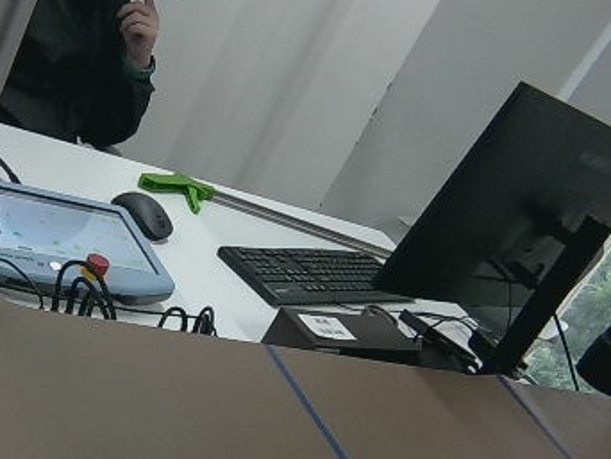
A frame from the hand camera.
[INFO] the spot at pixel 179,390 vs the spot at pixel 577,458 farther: the spot at pixel 577,458
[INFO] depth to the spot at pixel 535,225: 123 centimeters
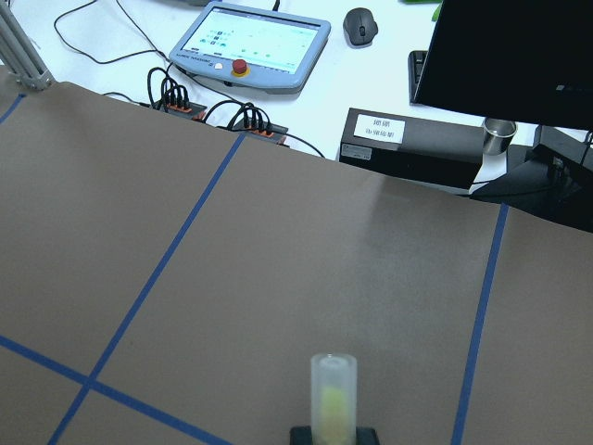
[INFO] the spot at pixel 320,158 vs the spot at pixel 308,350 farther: the spot at pixel 320,158
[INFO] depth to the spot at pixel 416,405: 48 centimeters
